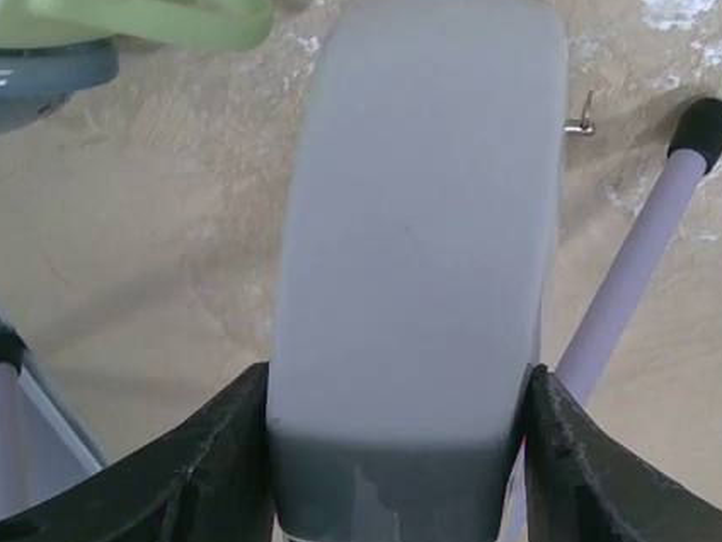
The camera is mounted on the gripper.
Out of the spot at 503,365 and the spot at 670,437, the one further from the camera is the spot at 670,437.
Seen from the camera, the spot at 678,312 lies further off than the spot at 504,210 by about 18.6 cm.
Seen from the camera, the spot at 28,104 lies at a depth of 28.9 cm.
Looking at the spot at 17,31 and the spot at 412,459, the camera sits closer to the spot at 412,459.
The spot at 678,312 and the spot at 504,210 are 22.0 cm apart.
